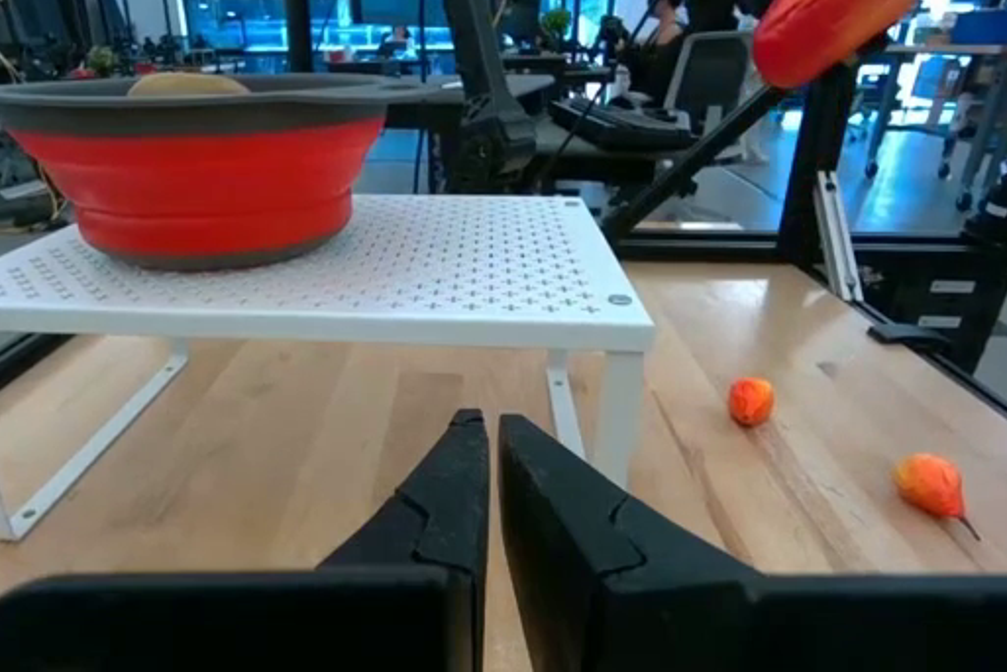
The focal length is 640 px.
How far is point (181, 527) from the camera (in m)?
0.340
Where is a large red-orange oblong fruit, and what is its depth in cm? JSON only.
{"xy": [837, 6], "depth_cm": 41.7}
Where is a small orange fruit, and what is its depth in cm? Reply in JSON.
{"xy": [927, 476], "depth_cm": 33.7}
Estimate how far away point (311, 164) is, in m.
0.276
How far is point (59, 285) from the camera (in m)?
0.286
